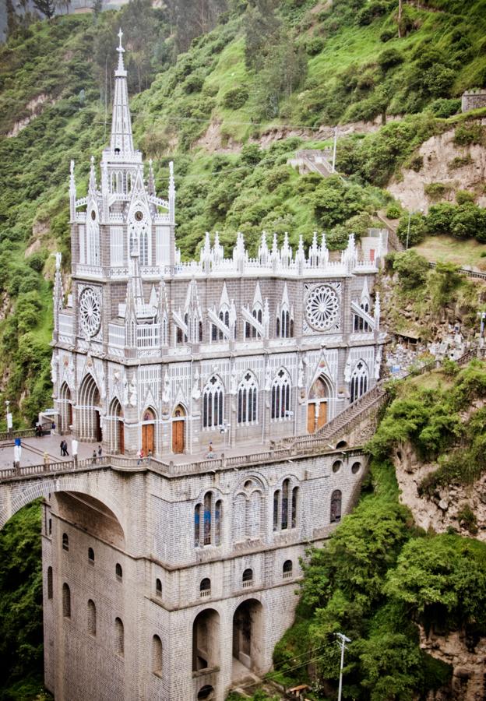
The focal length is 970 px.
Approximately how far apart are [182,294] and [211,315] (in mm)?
2308

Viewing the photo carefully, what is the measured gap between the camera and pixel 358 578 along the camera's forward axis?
2184 inches

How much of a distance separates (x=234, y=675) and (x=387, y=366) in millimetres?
23910

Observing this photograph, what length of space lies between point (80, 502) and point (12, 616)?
16629 mm

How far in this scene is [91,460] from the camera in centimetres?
5612

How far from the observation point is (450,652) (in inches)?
2106

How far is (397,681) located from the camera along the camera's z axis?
51.8 m

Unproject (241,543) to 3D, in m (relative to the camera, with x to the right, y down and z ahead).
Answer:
(-0.12, 11.70, 58.62)

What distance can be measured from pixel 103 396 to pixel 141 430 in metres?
3.30

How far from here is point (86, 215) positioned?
60875mm

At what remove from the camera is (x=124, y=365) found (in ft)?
188

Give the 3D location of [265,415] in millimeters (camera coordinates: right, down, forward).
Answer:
(1524, 4313, 64062)

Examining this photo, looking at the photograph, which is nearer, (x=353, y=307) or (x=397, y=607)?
(x=397, y=607)

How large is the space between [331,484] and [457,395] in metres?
10.3

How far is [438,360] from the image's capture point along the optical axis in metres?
64.2

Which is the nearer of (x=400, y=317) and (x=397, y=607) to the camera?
(x=397, y=607)

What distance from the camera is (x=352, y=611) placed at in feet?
181

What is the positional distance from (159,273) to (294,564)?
66.1 ft

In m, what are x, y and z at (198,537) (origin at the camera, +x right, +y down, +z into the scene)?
(-2.64, 11.02, 56.84)

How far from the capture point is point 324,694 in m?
56.4
